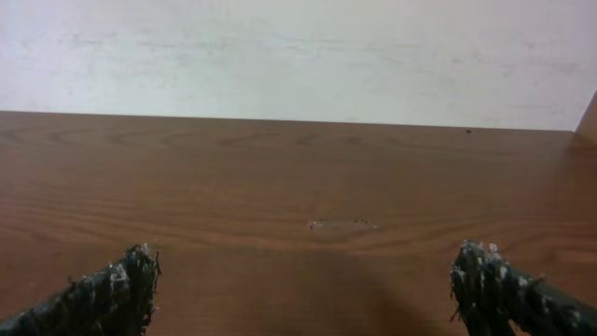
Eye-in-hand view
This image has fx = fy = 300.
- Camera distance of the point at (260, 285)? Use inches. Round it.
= 11
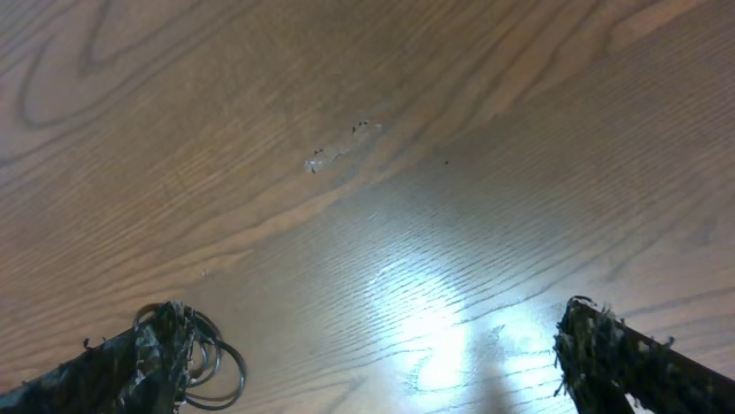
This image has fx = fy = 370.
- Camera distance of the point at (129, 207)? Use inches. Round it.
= 16
